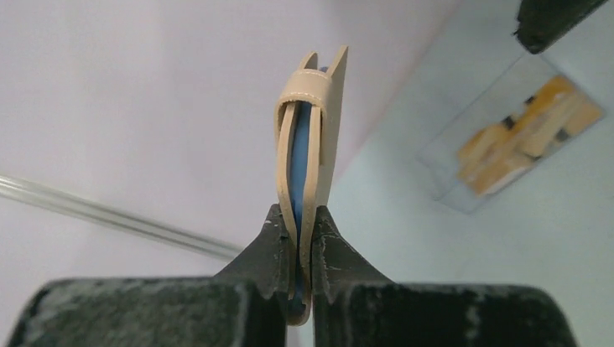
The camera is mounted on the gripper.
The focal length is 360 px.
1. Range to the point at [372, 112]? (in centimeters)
76.1 cm
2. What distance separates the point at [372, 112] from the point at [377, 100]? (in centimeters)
2.9 cm
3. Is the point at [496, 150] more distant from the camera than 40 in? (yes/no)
No
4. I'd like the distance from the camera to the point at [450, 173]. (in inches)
21.0 in
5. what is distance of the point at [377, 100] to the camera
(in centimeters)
74.7 cm
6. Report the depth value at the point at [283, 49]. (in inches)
26.1 in
